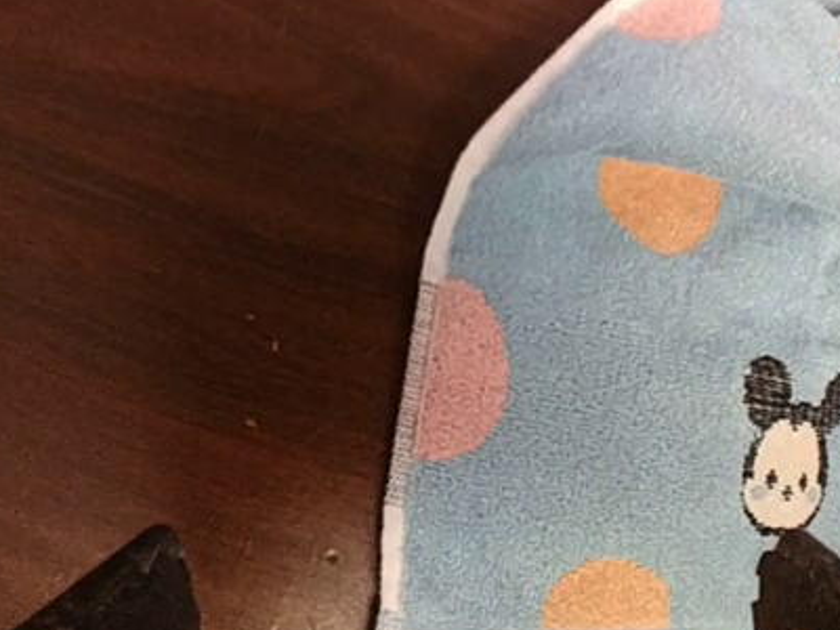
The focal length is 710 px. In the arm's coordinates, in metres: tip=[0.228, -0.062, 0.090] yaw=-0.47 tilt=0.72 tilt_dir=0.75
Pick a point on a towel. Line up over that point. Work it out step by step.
Towel: pixel (715, 322)
Where the gripper would land: (382, 496)
Gap right in the picture ≈ 0.099 m
Gap up in the picture ≈ 0.047 m
Picture right, in the arm's axes = (cos(yaw), sin(yaw)) = (cos(-0.47), sin(-0.47)) = (0.892, -0.453)
Picture up, in the arm's axes = (-sin(yaw), cos(yaw)) = (0.453, 0.892)
Move = gap right × picture right + gap up × picture up = 0.099 × (0.892, -0.453) + 0.047 × (0.453, 0.892) = (0.110, -0.003) m
Target = tip + move = (0.228, -0.062) + (0.110, -0.003) = (0.338, -0.065) m
Length of the move = √(0.110² + (-0.003)²) = 0.110 m
Already lined up (within 0.02 m)? 0.110 ≥ 0.02, so no
